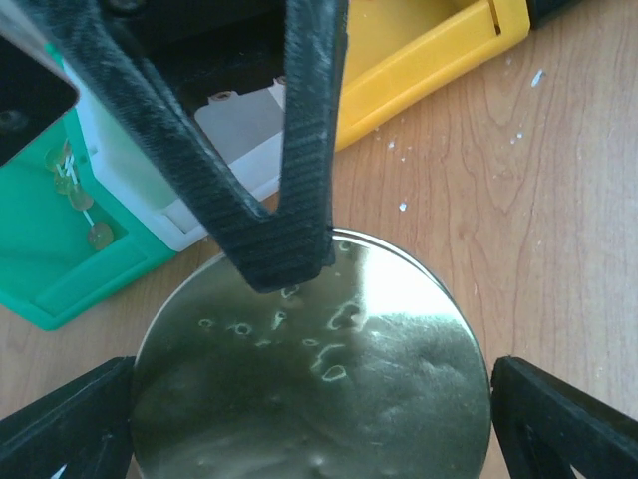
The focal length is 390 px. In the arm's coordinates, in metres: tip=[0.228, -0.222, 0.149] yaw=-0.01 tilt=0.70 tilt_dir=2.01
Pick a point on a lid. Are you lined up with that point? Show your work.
Lid: pixel (309, 378)
Where the gripper would land if it went straight down: (318, 382)
Gap right in the picture ≈ 0.002 m
Gap up in the picture ≈ 0.002 m
Picture right, in the arm's axes = (cos(yaw), sin(yaw)) = (cos(-0.01), sin(-0.01)) = (1.000, -0.010)
Picture up, in the arm's axes = (-sin(yaw), cos(yaw)) = (0.010, 1.000)
Move = gap right × picture right + gap up × picture up = 0.002 × (1.000, -0.010) + 0.002 × (0.010, 1.000) = (0.002, 0.002) m
Goal = tip + move = (0.228, -0.222) + (0.002, 0.002) = (0.230, -0.220) m
Distance to move = √(0.002² + 0.002²) = 0.003 m
Lined up (within 0.02 m)? 0.003 < 0.02, so yes
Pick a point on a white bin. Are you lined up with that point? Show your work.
White bin: pixel (239, 135)
Where the gripper would land if it went straight down: (318, 382)
Gap right in the picture ≈ -0.109 m
Gap up in the picture ≈ 0.145 m
Picture right, in the arm's axes = (cos(yaw), sin(yaw)) = (cos(-0.01), sin(-0.01)) = (1.000, -0.010)
Picture up, in the arm's axes = (-sin(yaw), cos(yaw)) = (0.010, 1.000)
Move = gap right × picture right + gap up × picture up = -0.109 × (1.000, -0.010) + 0.145 × (0.010, 1.000) = (-0.108, 0.146) m
Goal = tip + move = (0.228, -0.222) + (-0.108, 0.146) = (0.120, -0.076) m
Distance to move = √((-0.108)² + 0.146²) = 0.182 m
Lined up (within 0.02 m)? 0.182 ≥ 0.02, so no
